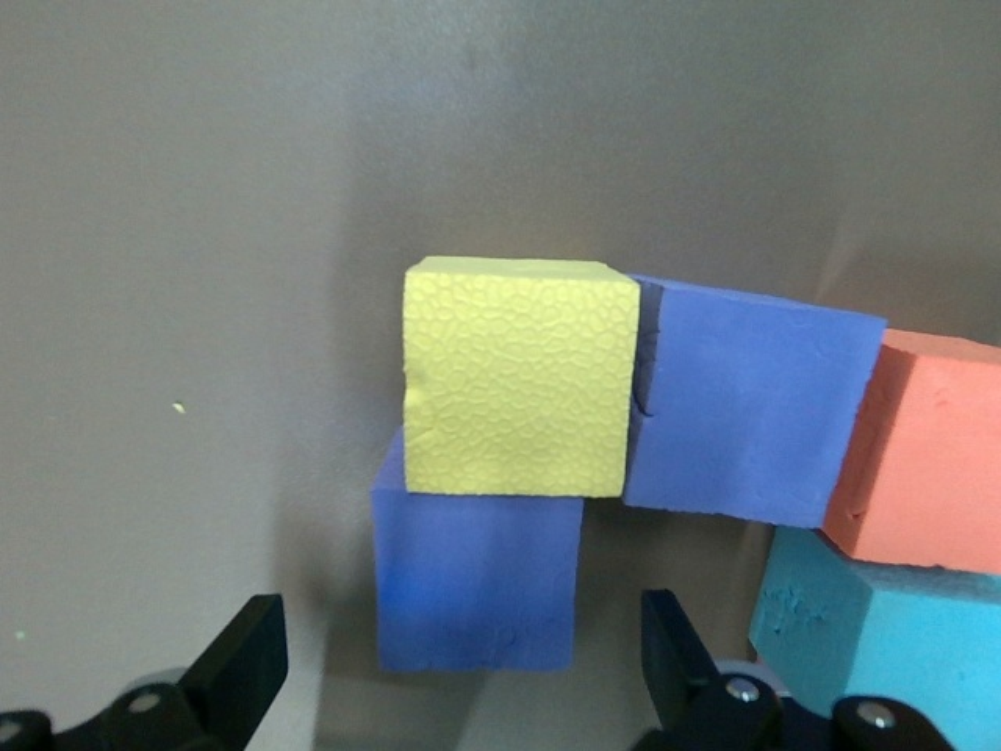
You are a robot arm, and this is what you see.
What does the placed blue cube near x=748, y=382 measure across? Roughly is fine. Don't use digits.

Two inches.

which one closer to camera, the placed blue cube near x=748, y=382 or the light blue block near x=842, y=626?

The placed blue cube.

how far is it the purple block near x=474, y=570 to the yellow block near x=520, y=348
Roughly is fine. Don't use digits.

Three inches.

